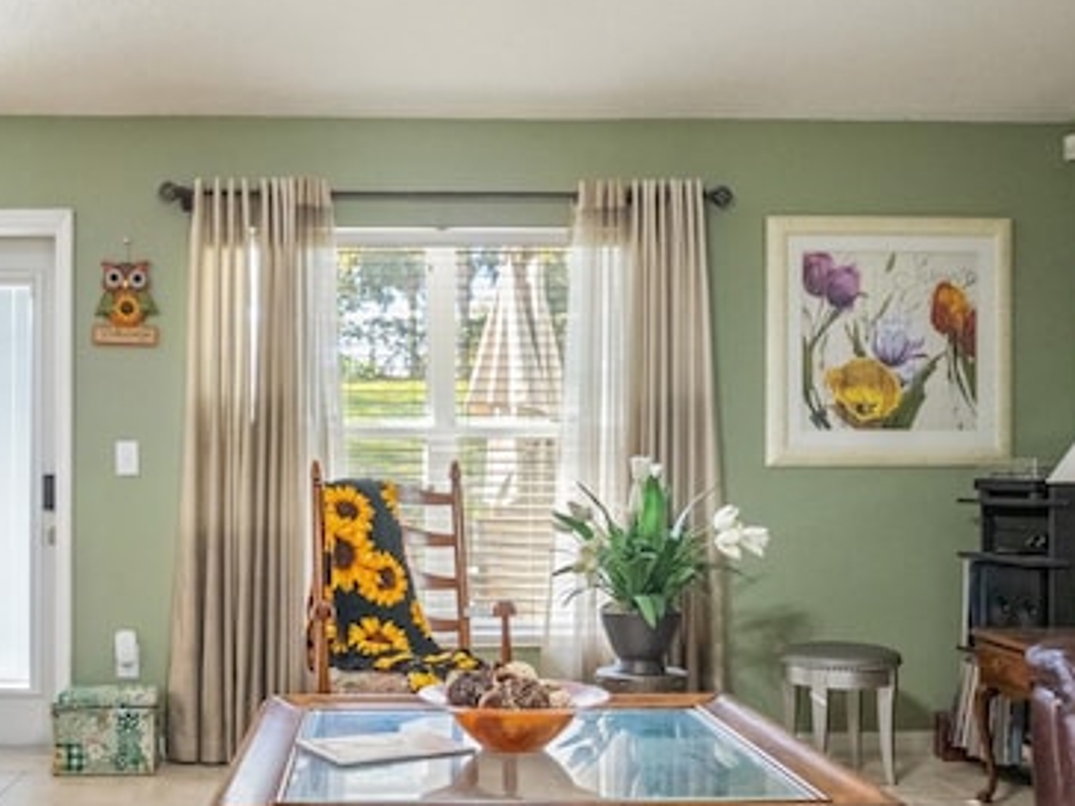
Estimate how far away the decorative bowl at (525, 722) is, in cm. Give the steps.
Opposite edges: (417, 698), (608, 692)
Real span: about 38.1 cm
Span in the image = sqrt((608 - 417)^2 + (698 - 692)^2) = 191 px
Focal length: about 1250 px
Distance = focal length * real span / span in the image = 1250 * 38.1 / 191 = 249.3 cm
